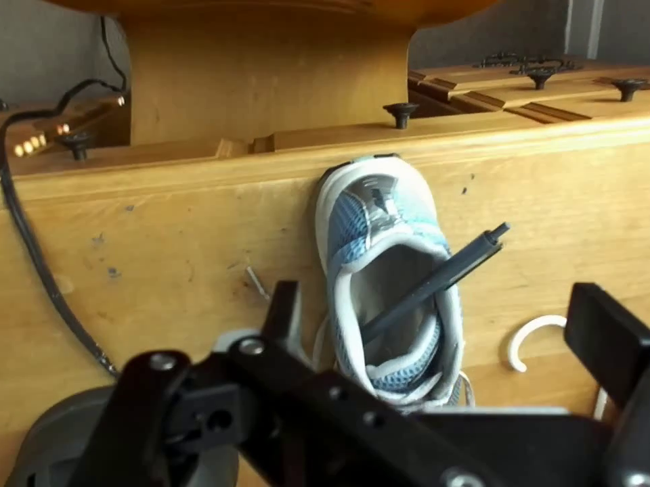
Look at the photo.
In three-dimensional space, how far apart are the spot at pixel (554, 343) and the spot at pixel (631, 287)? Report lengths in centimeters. 7.8 cm.
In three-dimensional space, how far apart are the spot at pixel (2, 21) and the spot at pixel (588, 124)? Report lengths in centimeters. 106.6 cm.
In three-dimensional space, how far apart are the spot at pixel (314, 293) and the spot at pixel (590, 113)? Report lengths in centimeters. 26.7 cm.
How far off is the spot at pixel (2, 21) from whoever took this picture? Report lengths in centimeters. 96.8 cm.
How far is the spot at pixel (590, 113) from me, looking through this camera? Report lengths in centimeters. 40.0 cm.
